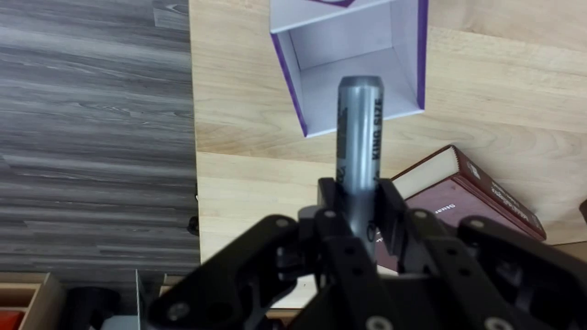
Does the point at [203, 228] lie farther from the camera than the point at [312, 69]? Write 1 for yes and 0 for no. 1
What is the depth value of the marker @ [361, 142]? No need to be exact. Don't use digits. Six inches
Depth to the box @ [344, 36], please. No need to be exact. Don't use digits. Ten inches
Along the viewing direction, how far away is the counter @ [247, 123]? No need to be exact. Don't use digits. Thirteen inches
What is the depth value of the point at [262, 243]? No need to be exact. Don't use digits. Four inches
Tell me the distance from the camera to the point at [462, 88]. No need to be exact. Don't use digits. Twelve inches
